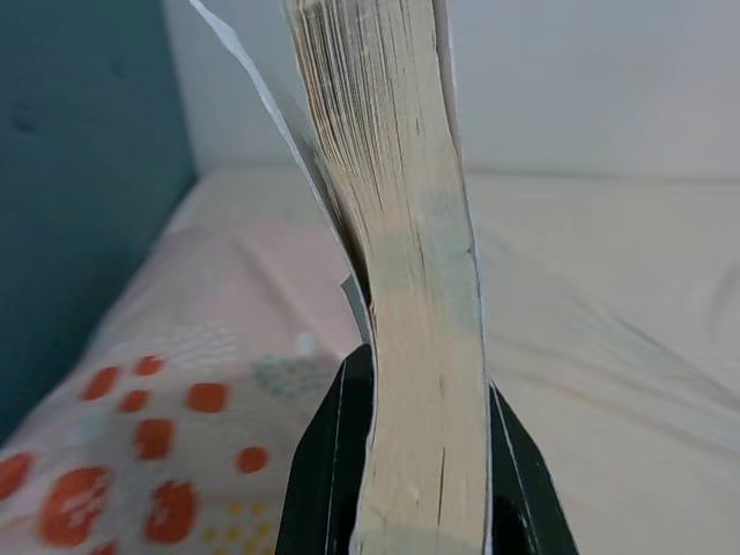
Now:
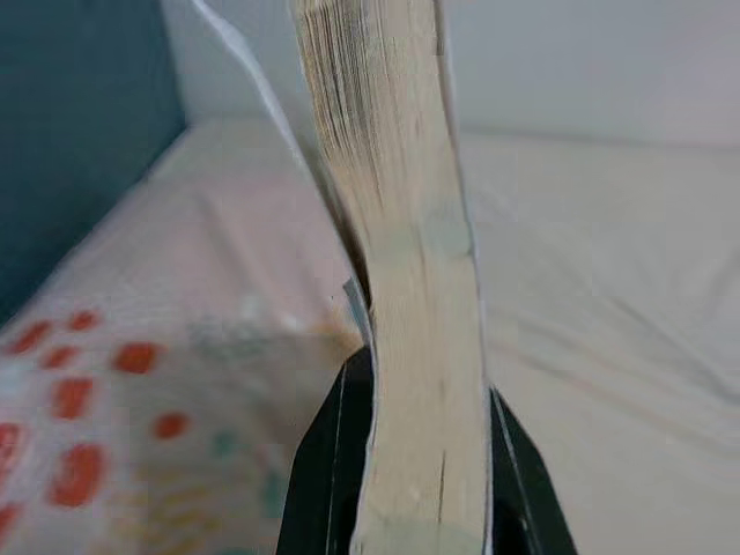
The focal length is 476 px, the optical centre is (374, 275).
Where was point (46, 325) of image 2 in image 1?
[113, 372]
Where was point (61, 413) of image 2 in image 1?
[144, 454]
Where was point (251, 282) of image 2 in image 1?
[298, 321]
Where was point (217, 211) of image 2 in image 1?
[253, 254]
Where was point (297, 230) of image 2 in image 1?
[330, 269]
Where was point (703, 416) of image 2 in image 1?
[717, 425]
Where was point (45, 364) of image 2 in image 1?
[121, 409]
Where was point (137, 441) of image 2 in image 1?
[221, 476]
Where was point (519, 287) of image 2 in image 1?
[530, 313]
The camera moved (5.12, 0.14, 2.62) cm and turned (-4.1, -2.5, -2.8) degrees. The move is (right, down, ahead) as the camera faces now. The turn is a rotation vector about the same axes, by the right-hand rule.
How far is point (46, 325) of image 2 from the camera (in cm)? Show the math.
In image 1: (113, 372)
Lens distortion: small
With the camera's turn undone = (113, 372) rotated by (4.1, 2.5, 2.8) degrees = (139, 323)
Parallax in x = 139 - 46 = 93 px
Pixels from centre = 139 - 374 = -235 px
Depth = (focal length · move right - pixels from centre · move ahead) / parallax = (476 · 5.12 - (-235) · 2.62) / 93 = (2437.12 - (-615.7)) / 93 = 3052.82 / 93 = 32.8 cm
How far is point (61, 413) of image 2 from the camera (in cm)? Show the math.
In image 1: (144, 454)
Lens distortion: small
With the camera's turn undone = (144, 454) rotated by (4.1, 2.5, 2.8) degrees = (167, 403)
Parallax in x = 167 - 61 = 106 px
Pixels from centre = 167 - 374 = -207 px
Depth = (focal length · move right - pixels from centre · move ahead) / parallax = (476 · 5.12 - (-207) · 2.62) / 106 = (2437.12 - (-542.34)) / 106 = 2979.46 / 106 = 28.1 cm
